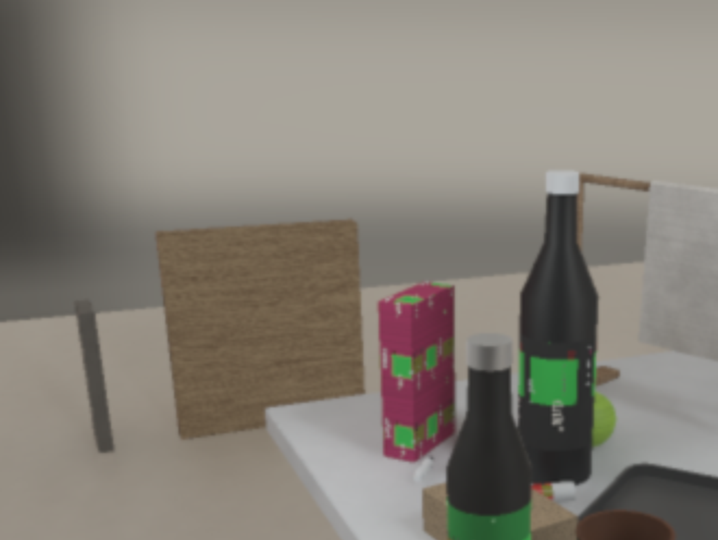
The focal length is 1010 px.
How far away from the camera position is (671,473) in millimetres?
960

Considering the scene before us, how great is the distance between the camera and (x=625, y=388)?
123.8 cm

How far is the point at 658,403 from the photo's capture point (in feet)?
3.87

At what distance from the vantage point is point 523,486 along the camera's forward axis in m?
0.67

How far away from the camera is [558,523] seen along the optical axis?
31.73 inches

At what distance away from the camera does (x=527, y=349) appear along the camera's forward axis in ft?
3.13

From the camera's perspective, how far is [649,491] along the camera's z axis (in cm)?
94.0

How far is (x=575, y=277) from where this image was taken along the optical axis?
93.0 centimetres
